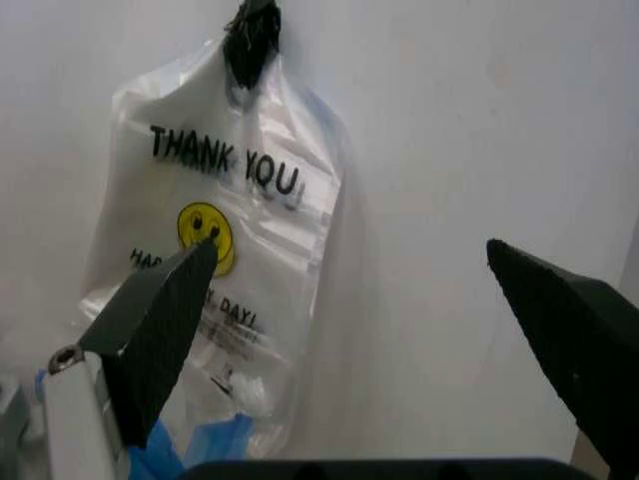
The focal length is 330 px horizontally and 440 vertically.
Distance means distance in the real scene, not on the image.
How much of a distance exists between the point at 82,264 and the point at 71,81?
0.711 ft

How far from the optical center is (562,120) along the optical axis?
15.51 inches

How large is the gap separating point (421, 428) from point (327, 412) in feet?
0.415

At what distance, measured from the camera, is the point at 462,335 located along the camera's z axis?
42.0 cm

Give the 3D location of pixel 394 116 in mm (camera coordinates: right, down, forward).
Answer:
(104, -125, 426)

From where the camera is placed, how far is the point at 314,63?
44.2cm

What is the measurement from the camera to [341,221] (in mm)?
441

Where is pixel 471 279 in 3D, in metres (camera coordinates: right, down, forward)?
(0.201, 0.035, 0.416)

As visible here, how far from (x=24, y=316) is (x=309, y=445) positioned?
492 mm

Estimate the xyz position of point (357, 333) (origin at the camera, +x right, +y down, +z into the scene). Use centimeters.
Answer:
(5.7, 9.1, 44.1)

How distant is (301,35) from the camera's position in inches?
17.46

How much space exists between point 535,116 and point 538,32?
0.077 meters

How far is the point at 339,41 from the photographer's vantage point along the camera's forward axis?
1.428 ft

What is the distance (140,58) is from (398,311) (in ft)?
1.539

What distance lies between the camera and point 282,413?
0.394 m

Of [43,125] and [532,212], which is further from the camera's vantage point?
[43,125]

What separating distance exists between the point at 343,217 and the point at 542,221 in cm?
24.8

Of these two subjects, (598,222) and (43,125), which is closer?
(598,222)

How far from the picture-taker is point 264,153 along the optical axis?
41.1cm

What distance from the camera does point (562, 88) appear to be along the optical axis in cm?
39.3

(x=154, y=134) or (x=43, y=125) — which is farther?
(x=43, y=125)
